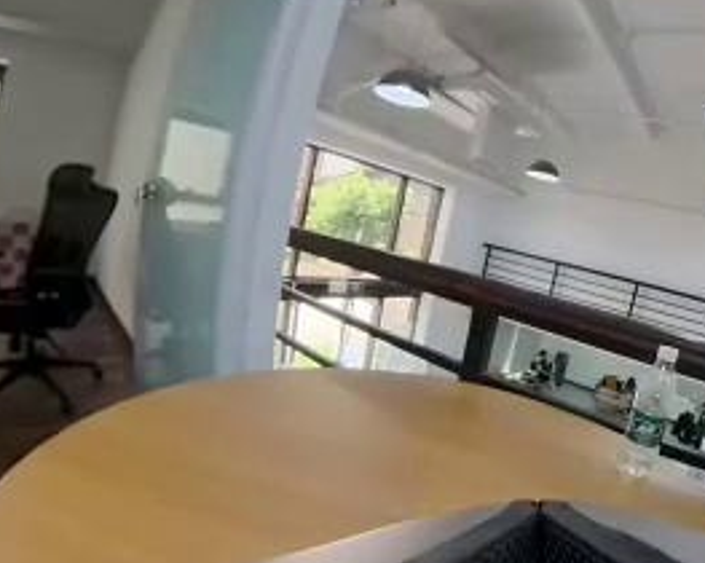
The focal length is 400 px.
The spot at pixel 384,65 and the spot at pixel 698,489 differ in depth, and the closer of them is the spot at pixel 698,489.
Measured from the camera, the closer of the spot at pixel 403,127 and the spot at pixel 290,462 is the spot at pixel 290,462.
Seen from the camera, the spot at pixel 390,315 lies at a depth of 678 cm.
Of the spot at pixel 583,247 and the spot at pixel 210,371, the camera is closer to the spot at pixel 210,371.
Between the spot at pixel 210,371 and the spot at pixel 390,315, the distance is 552 cm.
